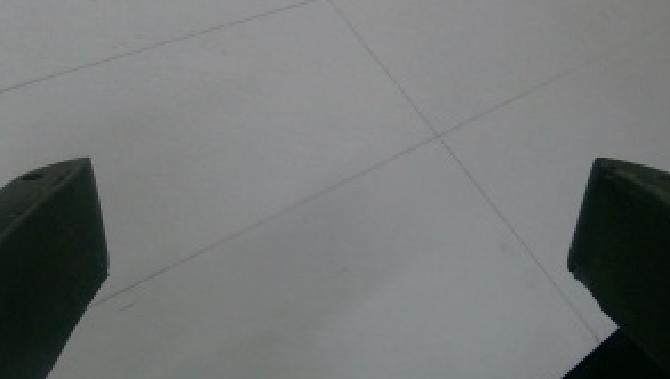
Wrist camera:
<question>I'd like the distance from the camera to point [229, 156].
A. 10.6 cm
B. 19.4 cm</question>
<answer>B. 19.4 cm</answer>
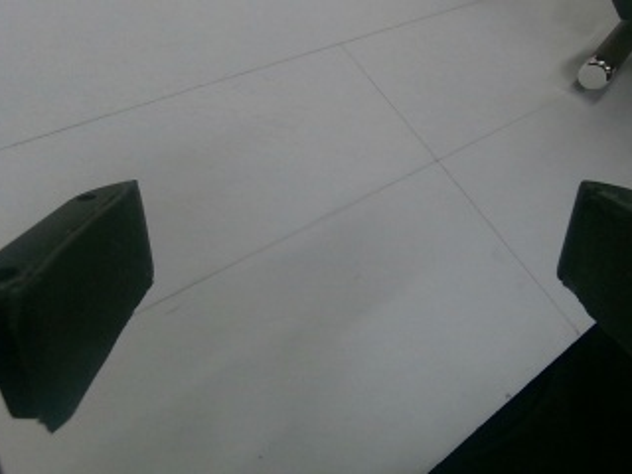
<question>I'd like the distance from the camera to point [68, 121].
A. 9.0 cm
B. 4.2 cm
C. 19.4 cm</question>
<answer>C. 19.4 cm</answer>
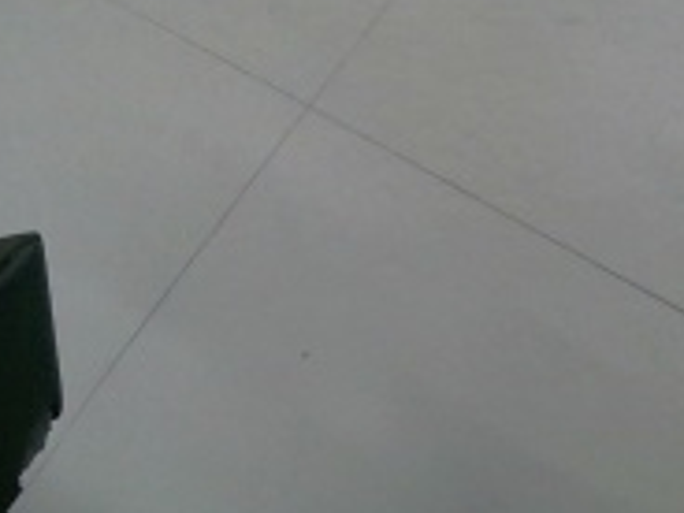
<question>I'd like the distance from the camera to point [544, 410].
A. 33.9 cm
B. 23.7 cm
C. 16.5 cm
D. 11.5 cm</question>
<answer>C. 16.5 cm</answer>
